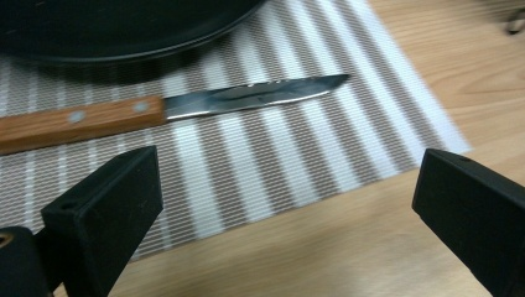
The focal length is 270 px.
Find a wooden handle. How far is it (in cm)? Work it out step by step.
Position in the image: (37, 130)
Endpoints: (78, 106), (83, 138)
Apparent size = √((83 − 78)² + (138 − 106)²) = 32 px
Actual size ≈ 1.4 cm
Distance = focal length × actual size ÷ apparent size = 270 × 1.4 ÷ 32 = 11.8 cm
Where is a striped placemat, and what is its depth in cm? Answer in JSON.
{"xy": [254, 163], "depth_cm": 12.9}
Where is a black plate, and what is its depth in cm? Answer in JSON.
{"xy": [55, 31], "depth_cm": 13.9}
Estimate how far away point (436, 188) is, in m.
0.078
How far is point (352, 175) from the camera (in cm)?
13.2
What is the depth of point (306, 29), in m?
0.175
